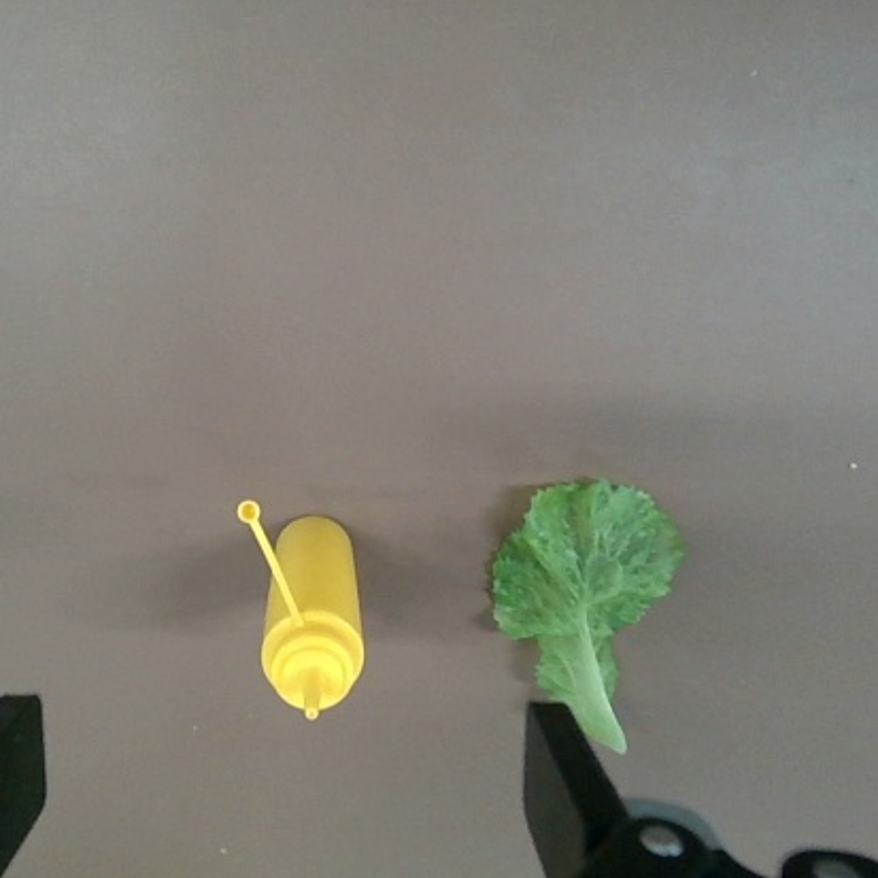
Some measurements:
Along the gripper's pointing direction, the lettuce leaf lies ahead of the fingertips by 33.1 cm.
